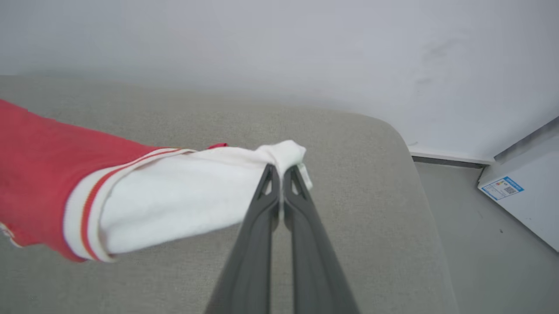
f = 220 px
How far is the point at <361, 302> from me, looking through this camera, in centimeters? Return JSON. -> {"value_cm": 27}
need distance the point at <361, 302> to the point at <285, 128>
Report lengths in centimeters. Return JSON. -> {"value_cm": 30}
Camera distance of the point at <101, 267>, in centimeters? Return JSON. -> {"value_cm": 26}
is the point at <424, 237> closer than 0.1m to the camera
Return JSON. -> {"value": false}
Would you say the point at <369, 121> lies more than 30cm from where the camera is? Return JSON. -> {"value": true}
